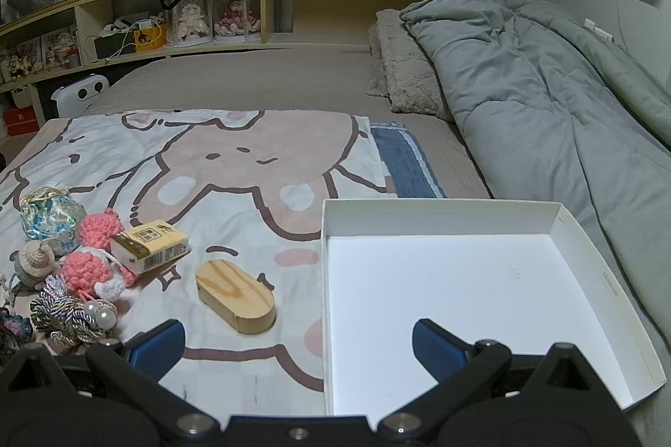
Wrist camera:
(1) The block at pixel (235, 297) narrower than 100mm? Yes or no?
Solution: yes
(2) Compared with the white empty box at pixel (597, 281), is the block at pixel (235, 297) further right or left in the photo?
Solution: left
